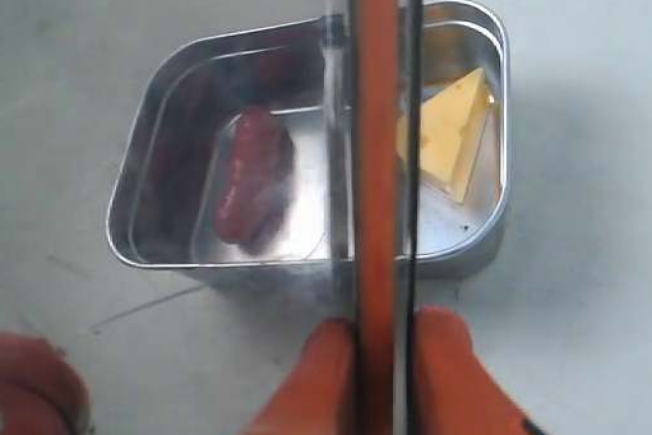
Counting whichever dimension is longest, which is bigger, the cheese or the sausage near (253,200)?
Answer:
The sausage
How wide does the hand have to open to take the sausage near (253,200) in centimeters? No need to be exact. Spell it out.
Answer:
Four centimetres
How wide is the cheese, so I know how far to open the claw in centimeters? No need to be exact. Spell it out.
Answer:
Three centimetres
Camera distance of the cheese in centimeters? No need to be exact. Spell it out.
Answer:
Thirty-three centimetres
